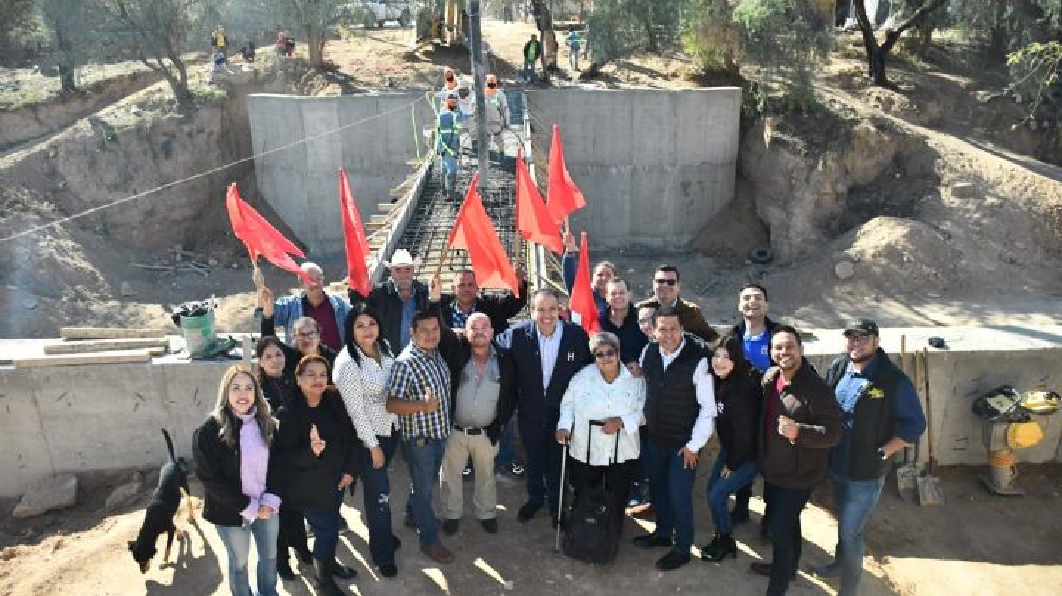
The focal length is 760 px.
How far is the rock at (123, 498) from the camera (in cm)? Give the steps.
Edges: (104, 505), (141, 486)
Real span ≈ 33.8 cm
Span in pixels = √((141 − 104)² + (505 − 486)²) = 42 px
Depth = focal length × real span ÷ span in pixels = 760 × 33.8 ÷ 42 = 611.6 cm
